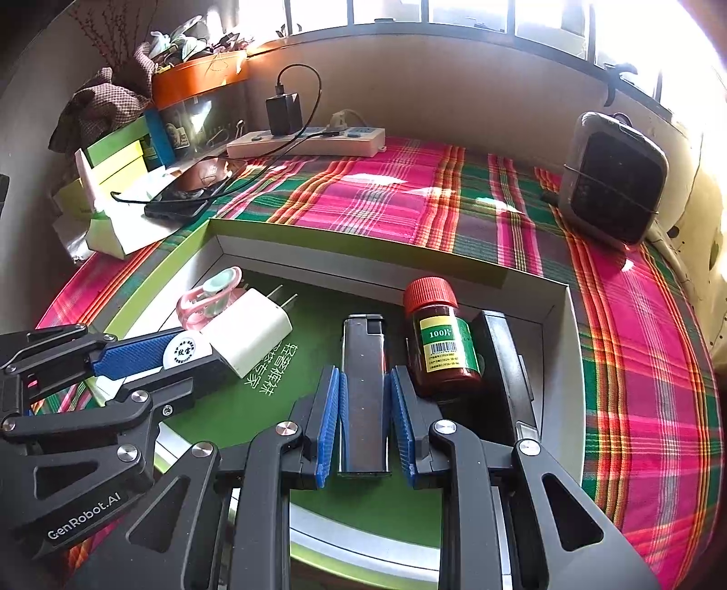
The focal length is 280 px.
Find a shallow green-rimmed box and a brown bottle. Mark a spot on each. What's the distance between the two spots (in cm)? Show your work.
Shallow green-rimmed box: at (375, 533), depth ≈ 8.5 cm
Brown bottle: at (443, 359), depth ≈ 10.4 cm
Offset in the image plane ≈ 7.6 cm
Depth offset = 10.4 - 8.5 = 1.9 cm
Distance = √(offset in the image plane² + depth offset²) = √(7.6² + 1.9²) = 7.8 cm
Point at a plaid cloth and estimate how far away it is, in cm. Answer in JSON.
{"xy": [397, 205], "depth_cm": 24.1}
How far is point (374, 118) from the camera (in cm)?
42.5
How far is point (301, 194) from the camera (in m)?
0.255
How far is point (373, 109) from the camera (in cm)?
41.3
